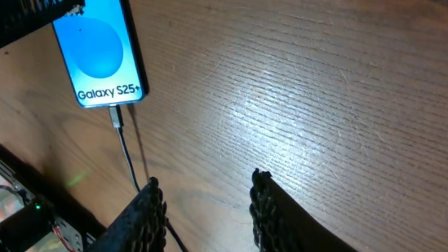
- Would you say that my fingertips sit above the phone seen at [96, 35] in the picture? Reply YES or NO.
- NO
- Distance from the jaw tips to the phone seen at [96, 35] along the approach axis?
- 17.3 cm
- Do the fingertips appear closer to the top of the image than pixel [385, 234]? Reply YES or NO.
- YES
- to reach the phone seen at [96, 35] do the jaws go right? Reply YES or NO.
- NO
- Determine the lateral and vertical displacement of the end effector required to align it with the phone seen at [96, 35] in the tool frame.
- left by 9.4 cm and up by 2.8 cm
